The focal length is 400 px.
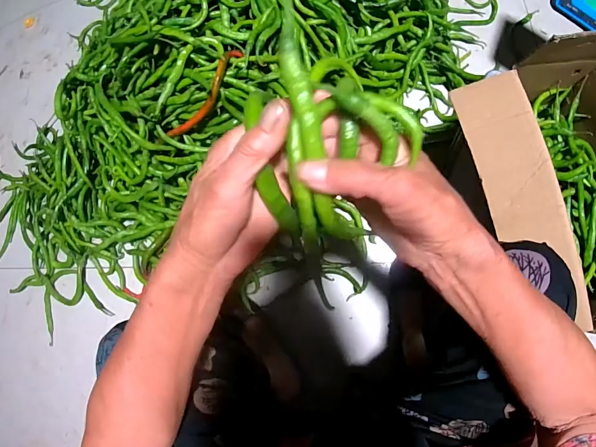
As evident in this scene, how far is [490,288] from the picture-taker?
242 mm

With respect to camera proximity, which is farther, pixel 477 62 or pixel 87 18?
pixel 87 18

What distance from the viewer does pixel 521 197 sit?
0.425 m

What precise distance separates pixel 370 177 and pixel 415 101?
0.616 m

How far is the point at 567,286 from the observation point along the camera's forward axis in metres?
0.289

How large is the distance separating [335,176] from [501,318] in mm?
155

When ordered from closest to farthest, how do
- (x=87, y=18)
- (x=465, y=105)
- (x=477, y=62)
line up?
1. (x=465, y=105)
2. (x=477, y=62)
3. (x=87, y=18)

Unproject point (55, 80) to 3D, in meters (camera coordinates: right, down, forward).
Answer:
(-0.653, -0.396, 0.866)

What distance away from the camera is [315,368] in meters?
0.698

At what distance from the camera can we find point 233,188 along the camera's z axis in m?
0.235

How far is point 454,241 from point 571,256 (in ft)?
0.926

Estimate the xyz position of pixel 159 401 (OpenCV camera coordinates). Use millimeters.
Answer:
(-109, 137, 271)

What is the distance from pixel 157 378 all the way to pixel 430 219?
0.223 meters

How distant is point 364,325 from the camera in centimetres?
72.9

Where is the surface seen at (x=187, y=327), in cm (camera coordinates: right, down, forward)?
(-8.1, 7.4, 27.2)

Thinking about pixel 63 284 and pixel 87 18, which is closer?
pixel 63 284

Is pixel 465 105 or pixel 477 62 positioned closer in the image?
pixel 465 105

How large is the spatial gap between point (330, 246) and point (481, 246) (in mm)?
501

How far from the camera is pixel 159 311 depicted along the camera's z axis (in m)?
0.260

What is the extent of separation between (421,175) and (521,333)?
0.138 metres

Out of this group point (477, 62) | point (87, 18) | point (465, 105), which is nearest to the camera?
point (465, 105)

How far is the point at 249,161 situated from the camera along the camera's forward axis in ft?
0.768

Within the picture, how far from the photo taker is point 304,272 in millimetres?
736
